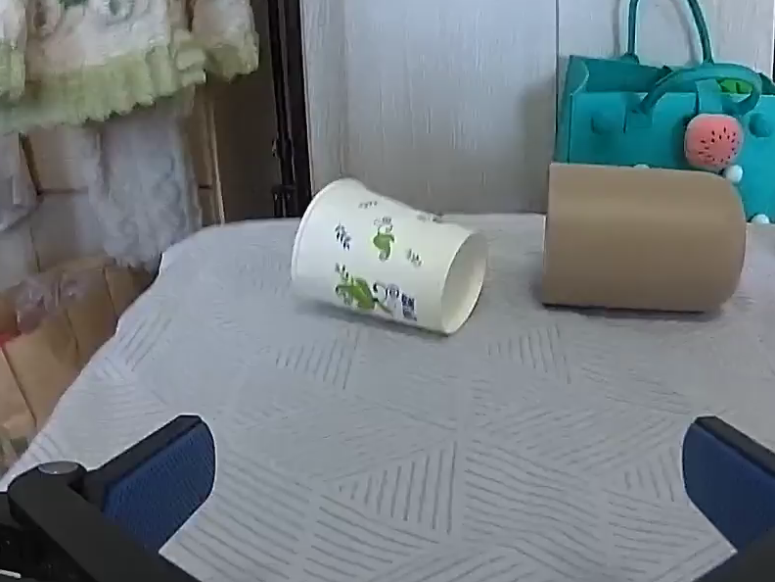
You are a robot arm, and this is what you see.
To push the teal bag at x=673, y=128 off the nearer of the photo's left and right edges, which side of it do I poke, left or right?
left
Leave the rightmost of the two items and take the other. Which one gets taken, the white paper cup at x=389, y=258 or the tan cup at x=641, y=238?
the white paper cup
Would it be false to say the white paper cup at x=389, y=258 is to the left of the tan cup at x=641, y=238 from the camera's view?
no
